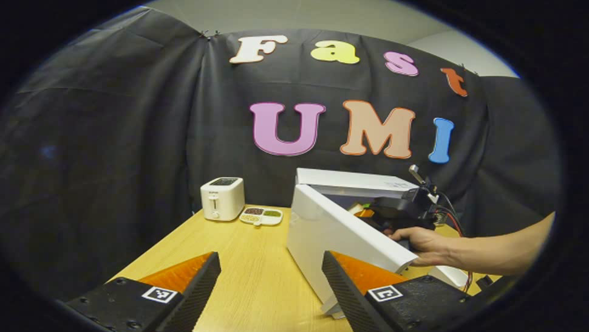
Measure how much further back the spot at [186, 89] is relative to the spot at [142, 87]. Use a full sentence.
Compared with the spot at [142, 87], the spot at [186, 89] is farther from the lens by 20.9 cm.
